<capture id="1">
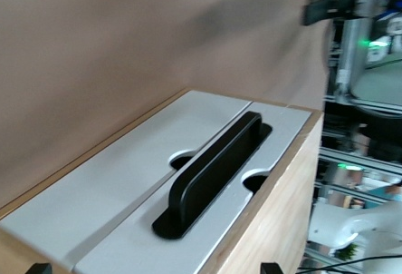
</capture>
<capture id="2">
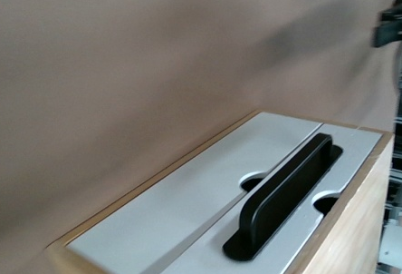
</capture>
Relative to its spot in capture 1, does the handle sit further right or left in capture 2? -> right
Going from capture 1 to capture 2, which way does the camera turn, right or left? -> left
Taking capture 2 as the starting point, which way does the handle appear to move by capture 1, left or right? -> left
